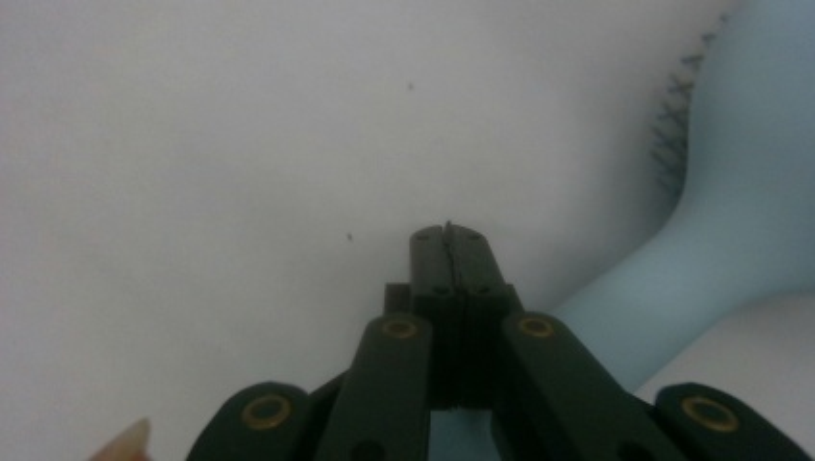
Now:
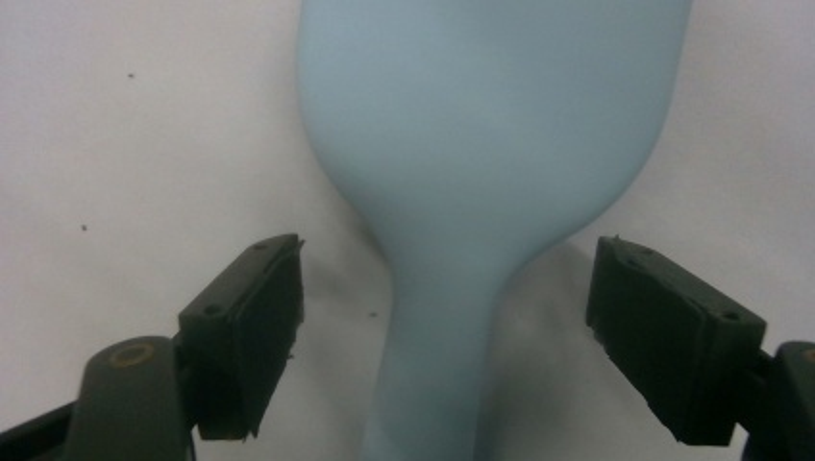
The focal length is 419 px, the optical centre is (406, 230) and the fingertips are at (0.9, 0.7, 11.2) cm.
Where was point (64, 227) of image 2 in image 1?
[329, 238]
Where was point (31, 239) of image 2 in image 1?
[295, 246]
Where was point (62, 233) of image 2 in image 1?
[326, 244]
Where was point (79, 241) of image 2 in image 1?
[344, 251]
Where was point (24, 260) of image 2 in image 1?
[285, 266]
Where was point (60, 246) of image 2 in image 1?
[324, 255]
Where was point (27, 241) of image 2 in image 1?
[291, 247]
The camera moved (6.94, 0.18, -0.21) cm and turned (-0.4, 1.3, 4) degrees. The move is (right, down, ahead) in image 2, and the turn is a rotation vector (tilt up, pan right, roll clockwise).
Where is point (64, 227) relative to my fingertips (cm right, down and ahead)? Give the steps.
In image 1: (329, 238)
Lens distortion: small
With the camera's turn undone = (329, 238) rotated by (0.4, -1.3, -4) degrees = (320, 241)
Parallax in x = 320 - 64 = 256 px
Pixels from centre = 320 - 406 = -86 px
Depth = (focal length * move right - pixels from centre * move ahead) / parallax = (419 * 6.94 - (-86) * (-0.21)) / 256 = (2907.86 - 18.06) / 256 = 2889.8 / 256 = 11.3 cm
Right of the camera = (x - centre x) * depth / focal length = (64 - 406) * 11.3 / 419 = -9.2 cm
Down from the camera = (y - centre y) * depth / focal length = (227 - 230) * 11.3 / 419 = -0.1 cm
Offset = (right, down, depth) - fingertips = (-9.2, -0.1, 11.3) - (0.9, 0.7, 11.2) = (-10.1, -0.8, 0.1) cm
Between the fingers? no
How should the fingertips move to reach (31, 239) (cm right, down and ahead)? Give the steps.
In image 1: (295, 246)
Lens distortion: small
With the camera's turn undone = (295, 246) rotated by (0.4, -1.3, -4) degrees = (286, 251)
Parallax in x = 286 - 31 = 255 px
Pixels from centre = 286 - 406 = -120 px
Depth = (focal length * move right - pixels from centre * move ahead) / parallax = (419 * 6.94 - (-120) * (-0.21)) / 255 = (2907.86 - 25.2) / 255 = 2882.66 / 255 = 11.3 cm
Right of the camera = (x - centre x) * depth / focal length = (31 - 406) * 11.3 / 419 = -10.1 cm
Down from the camera = (y - centre y) * depth / focal length = (239 - 230) * 11.3 / 419 = 0.2 cm
Offset = (right, down, depth) - fingertips = (-10.1, 0.2, 11.3) - (0.9, 0.7, 11.2) = (-11.0, -0.5, 0.1) cm
Between the fingers? no
